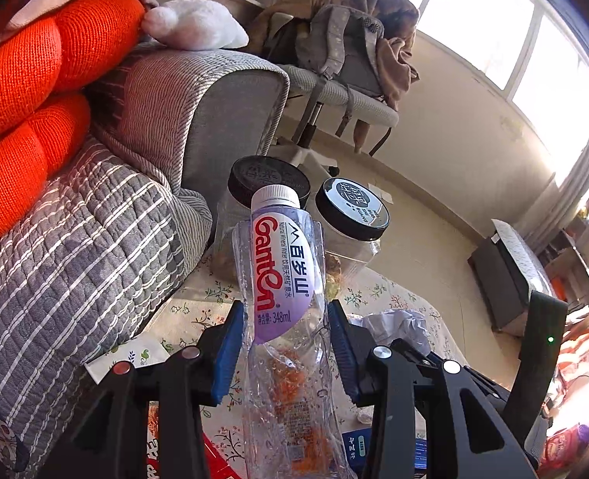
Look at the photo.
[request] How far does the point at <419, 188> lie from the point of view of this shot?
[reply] Close to 152.2 centimeters.
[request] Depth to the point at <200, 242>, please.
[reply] The camera is 28.0 centimeters from the point at <200, 242>.
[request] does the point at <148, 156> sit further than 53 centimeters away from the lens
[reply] No.
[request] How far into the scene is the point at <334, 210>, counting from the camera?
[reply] That's 24.7 centimeters.
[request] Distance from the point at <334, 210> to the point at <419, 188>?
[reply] Roughly 157.2 centimeters in a straight line.
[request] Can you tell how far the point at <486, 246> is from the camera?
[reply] Looks like 111.0 centimeters.
